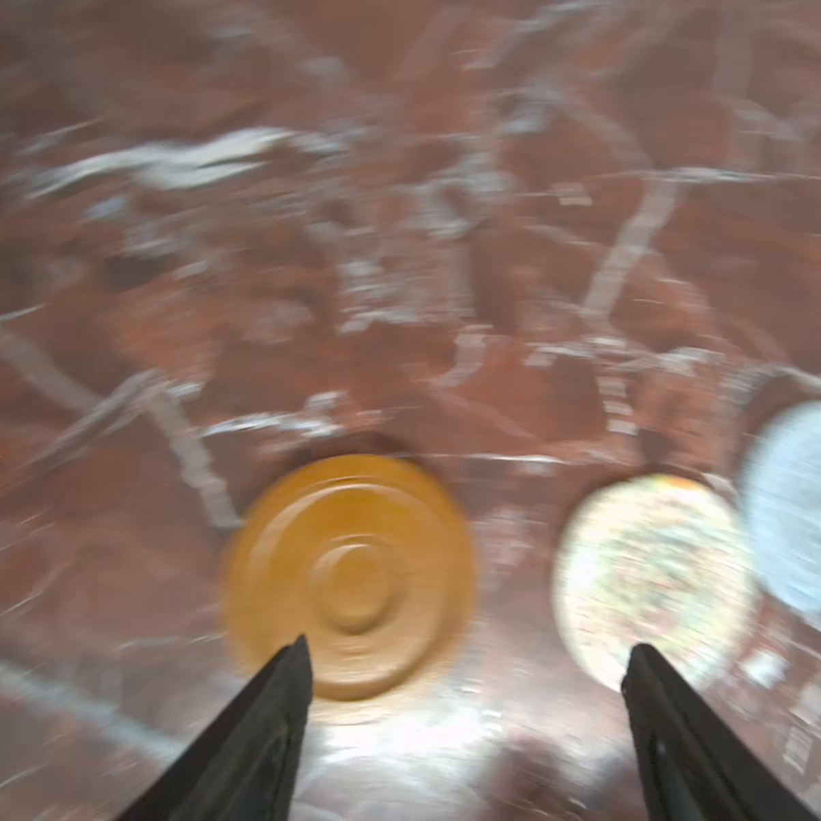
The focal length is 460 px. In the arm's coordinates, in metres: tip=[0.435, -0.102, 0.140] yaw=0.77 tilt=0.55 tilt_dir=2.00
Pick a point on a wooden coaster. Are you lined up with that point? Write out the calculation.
Wooden coaster: at (354, 549)
Going straight down, the gripper lands at: (412, 543)
Offset right in the image: about -0.025 m
Offset up in the image: about -0.002 m
Image right, in the arm's axes = (cos(yaw), sin(yaw)) = (cos(0.77), sin(0.77)) = (0.718, 0.696)
Image up, in the arm's axes = (-sin(yaw), cos(yaw)) = (-0.696, 0.718)
Move = offset right * image right + offset up * image up = -0.025 * (0.718, 0.696) + (-0.002) * (-0.696, 0.718) = (-0.017, -0.019) m
Goal = tip + move = (0.435, -0.102) + (-0.017, -0.019) = (0.418, -0.121) m
Length of the move = sqrt((-0.017)^2 + (-0.019)^2) = 0.025 m
Lined up (within 0.02 m)? 0.025 >= 0.02, so no
